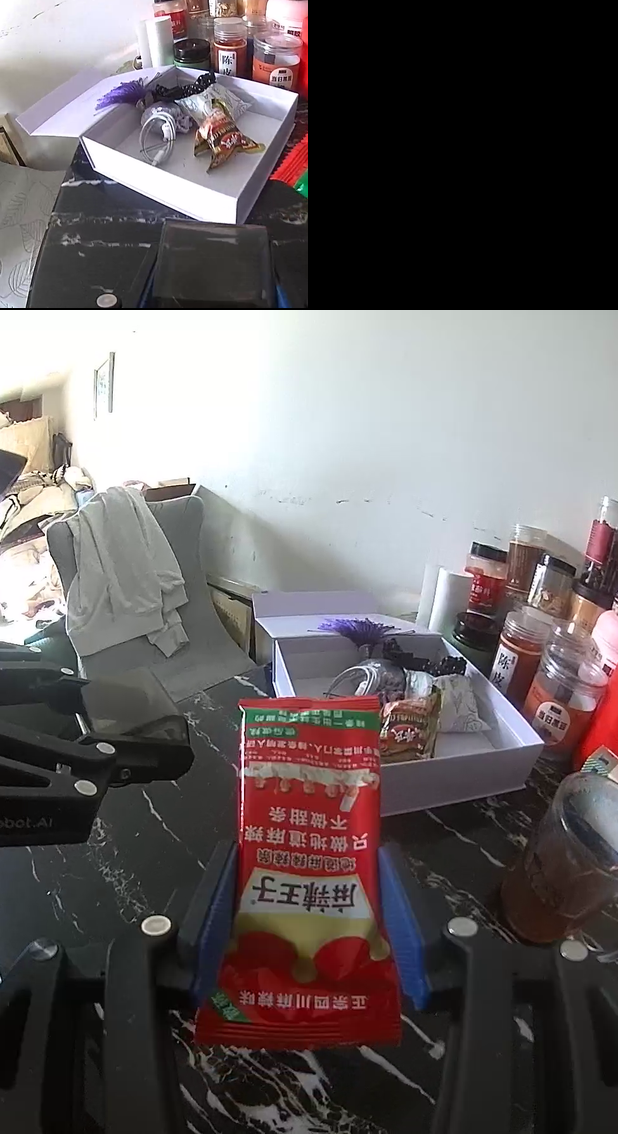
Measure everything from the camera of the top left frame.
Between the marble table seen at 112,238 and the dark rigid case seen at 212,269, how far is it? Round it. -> around 9 inches
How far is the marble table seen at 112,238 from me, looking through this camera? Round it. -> around 12 inches
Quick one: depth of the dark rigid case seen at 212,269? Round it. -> around 3 inches
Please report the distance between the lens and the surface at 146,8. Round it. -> around 23 inches
